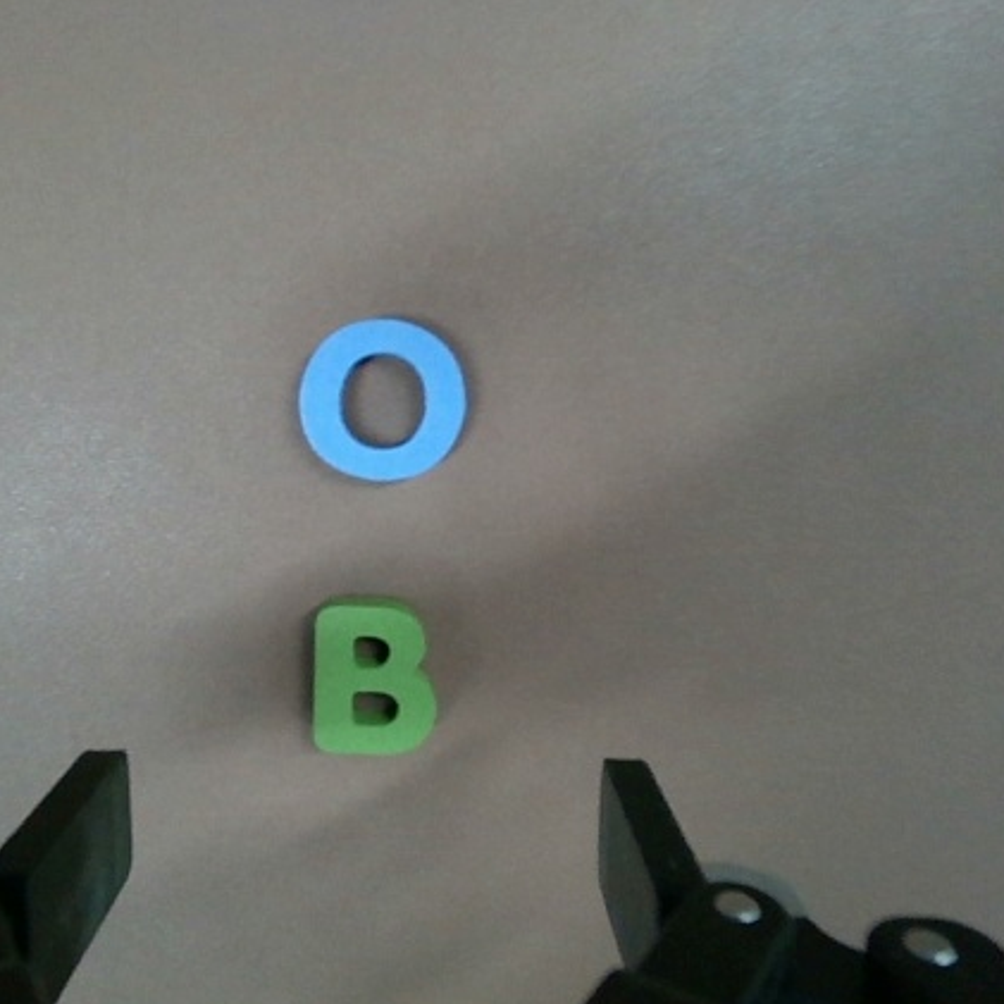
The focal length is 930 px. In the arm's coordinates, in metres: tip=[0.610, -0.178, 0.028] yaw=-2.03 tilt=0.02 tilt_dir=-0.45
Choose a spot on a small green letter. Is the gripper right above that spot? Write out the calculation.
Small green letter: pixel (375, 697)
Going straight down, the gripper lands at: (373, 754)
Error right in the picture ≈ 0.000 m
Error up in the picture ≈ 0.010 m
Picture right, in the arm's axes = (cos(yaw), sin(yaw)) = (cos(-2.03), sin(-2.03)) = (-0.443, -0.896)
Picture up, in the arm's axes = (-sin(yaw), cos(yaw)) = (0.896, -0.443)
Move = error right · picture right + error up · picture up = 0.000 · (-0.443, -0.896) + 0.010 · (0.896, -0.443) = (0.009, -0.004) m
Target = tip + move = (0.610, -0.178) + (0.009, -0.004) = (0.619, -0.182) m
Distance to move = √(0.009² + (-0.004)²) = 0.010 m
Lined up (within 0.02 m)? 0.010 < 0.02, so yes
